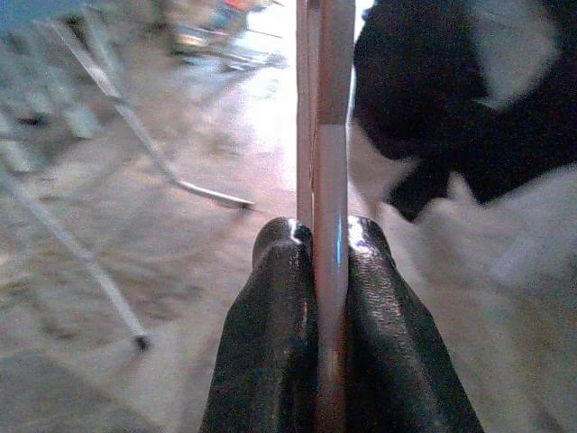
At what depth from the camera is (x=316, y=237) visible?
2.78 inches

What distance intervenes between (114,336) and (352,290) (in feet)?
3.160

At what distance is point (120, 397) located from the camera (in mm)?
806

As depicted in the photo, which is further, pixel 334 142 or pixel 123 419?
pixel 123 419

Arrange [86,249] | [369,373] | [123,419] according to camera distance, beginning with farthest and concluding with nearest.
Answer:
1. [86,249]
2. [123,419]
3. [369,373]

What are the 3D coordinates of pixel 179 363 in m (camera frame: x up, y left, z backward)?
(-0.337, 0.257, -0.833)

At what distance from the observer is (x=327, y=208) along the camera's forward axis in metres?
0.071

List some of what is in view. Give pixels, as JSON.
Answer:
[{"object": "thin pinkish hanger", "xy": [326, 134]}]

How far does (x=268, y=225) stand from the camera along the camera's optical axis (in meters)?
0.088

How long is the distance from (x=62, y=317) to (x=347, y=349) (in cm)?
105.6

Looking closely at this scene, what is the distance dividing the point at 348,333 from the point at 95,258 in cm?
112.4

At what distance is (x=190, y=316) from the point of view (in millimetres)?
899

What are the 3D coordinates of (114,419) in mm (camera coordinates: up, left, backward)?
(-439, 382, -787)

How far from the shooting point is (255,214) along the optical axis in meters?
1.132

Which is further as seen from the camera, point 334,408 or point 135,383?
point 135,383

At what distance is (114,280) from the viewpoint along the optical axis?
978mm

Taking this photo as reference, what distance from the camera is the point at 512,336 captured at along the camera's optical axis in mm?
866

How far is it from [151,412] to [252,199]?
0.638 m
